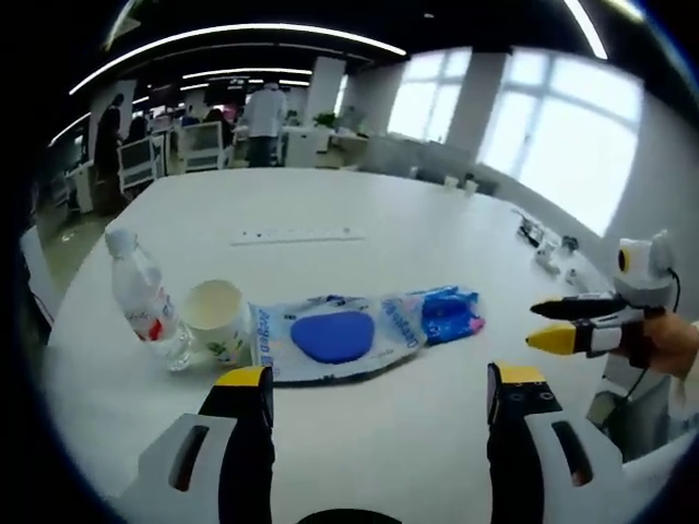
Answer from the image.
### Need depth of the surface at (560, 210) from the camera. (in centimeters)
159.0 cm

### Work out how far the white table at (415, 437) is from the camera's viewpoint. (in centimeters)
19.9 cm

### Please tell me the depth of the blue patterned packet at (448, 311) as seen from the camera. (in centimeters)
35.4 cm

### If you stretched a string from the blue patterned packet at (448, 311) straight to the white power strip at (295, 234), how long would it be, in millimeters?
338 mm

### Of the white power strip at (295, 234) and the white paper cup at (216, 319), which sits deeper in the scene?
The white power strip

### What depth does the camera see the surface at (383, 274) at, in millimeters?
424 mm

